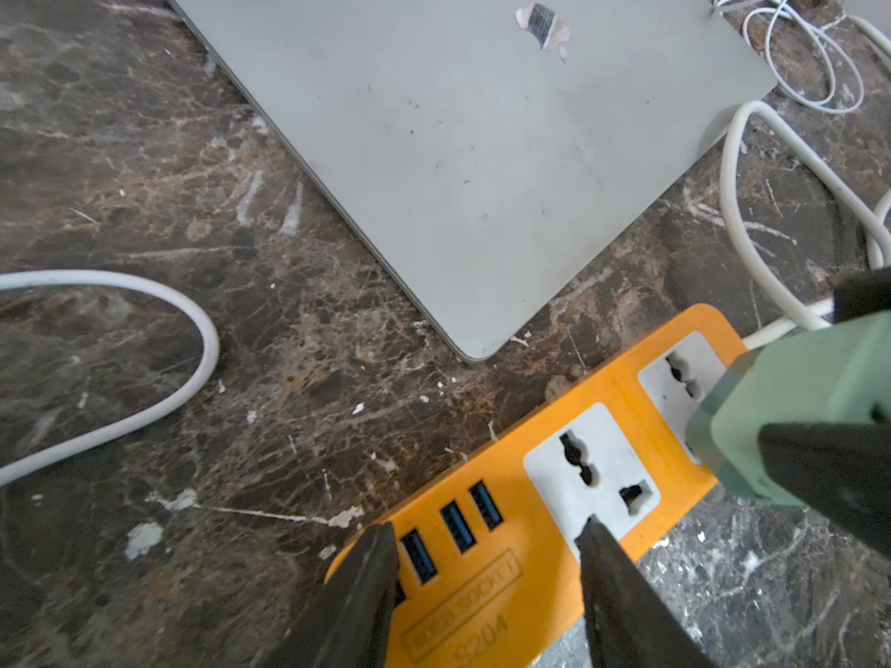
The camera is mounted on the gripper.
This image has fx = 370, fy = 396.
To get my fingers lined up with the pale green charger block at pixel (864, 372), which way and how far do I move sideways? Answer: Approximately 8.1 centimetres right.
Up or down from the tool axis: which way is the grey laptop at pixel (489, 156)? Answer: Shift up.
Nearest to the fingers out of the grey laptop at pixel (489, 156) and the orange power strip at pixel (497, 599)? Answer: The nearer one: the orange power strip.
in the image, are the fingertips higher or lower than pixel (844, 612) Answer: In the image, the fingertips appear higher than pixel (844, 612).
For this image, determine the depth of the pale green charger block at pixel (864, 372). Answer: It's roughly 7.9 centimetres from the lens.
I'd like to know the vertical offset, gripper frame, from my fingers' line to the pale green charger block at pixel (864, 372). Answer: Nudge it 4.5 centimetres up.
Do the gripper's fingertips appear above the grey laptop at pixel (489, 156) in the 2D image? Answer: No.
